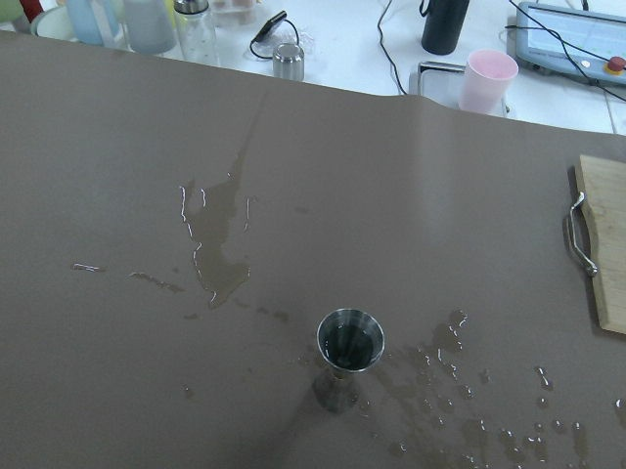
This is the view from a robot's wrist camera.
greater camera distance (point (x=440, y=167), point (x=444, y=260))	Point (x=440, y=167).
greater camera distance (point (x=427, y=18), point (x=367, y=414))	Point (x=427, y=18).
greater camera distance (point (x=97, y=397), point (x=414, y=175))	Point (x=414, y=175).
